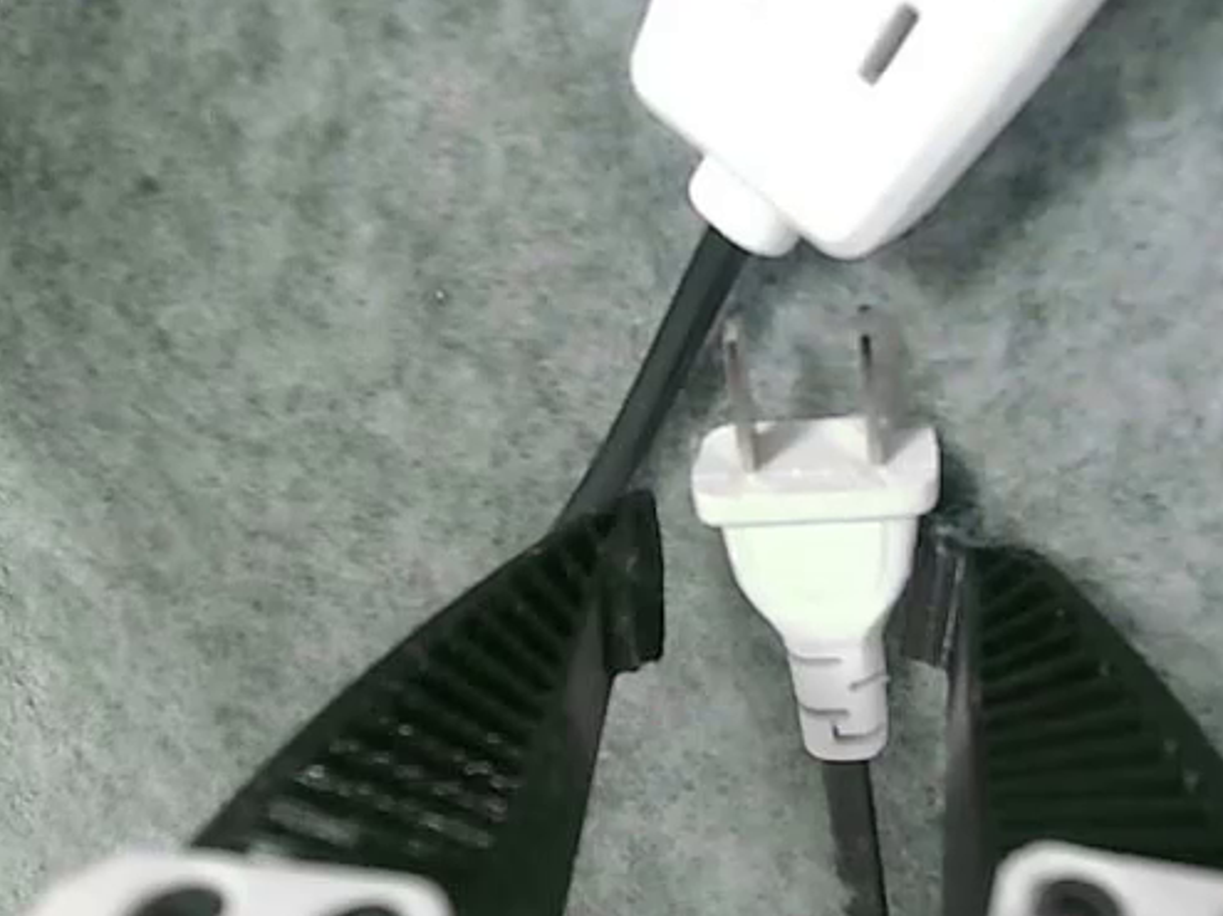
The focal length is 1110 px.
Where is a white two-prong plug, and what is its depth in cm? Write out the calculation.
Pixel: (815, 503)
Opposite edges: (695, 509), (911, 553)
Size in the image = √((911 − 695)² + (553 − 509)²) = 220 px
Physical size ≈ 2.2 cm
Distance = focal length × physical size / size in the image = 1110 × 2.2 / 220 = 11.1 cm
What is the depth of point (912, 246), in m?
0.106
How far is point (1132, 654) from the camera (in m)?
0.096
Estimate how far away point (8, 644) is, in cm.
20.6
